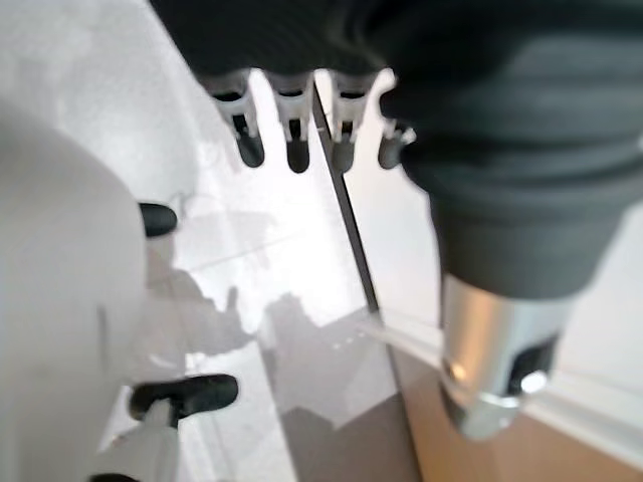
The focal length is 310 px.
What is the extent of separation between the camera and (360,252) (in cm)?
84.5

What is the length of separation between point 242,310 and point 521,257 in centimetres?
65.6

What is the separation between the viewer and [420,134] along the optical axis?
0.265 feet

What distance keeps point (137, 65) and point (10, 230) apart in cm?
61.8

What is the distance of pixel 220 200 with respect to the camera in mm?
669

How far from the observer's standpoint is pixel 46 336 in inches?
6.64

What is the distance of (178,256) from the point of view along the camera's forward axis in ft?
2.064

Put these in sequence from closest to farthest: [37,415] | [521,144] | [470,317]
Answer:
[521,144] < [470,317] < [37,415]

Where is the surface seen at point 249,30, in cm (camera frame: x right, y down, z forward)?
(-1.7, -5.0, 6.8)

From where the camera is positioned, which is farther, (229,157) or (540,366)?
(229,157)

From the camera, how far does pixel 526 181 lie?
7.1 centimetres

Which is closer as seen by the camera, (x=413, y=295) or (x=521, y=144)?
(x=521, y=144)

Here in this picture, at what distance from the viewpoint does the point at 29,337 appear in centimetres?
15.9

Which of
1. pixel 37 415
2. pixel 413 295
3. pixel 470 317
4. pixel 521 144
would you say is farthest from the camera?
pixel 413 295

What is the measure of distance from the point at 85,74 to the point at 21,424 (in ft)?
2.167

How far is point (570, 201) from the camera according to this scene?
7.1 centimetres

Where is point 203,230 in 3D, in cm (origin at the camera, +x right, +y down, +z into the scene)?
(-25.9, -5.9, 65.2)

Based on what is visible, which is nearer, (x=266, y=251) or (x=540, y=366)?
(x=540, y=366)

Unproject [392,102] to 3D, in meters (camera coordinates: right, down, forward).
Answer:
(0.016, -0.039, 0.079)

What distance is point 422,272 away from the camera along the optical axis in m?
0.561

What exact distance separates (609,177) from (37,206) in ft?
0.794

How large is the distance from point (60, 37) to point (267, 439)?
2.918 ft

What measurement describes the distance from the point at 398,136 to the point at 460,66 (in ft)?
0.295
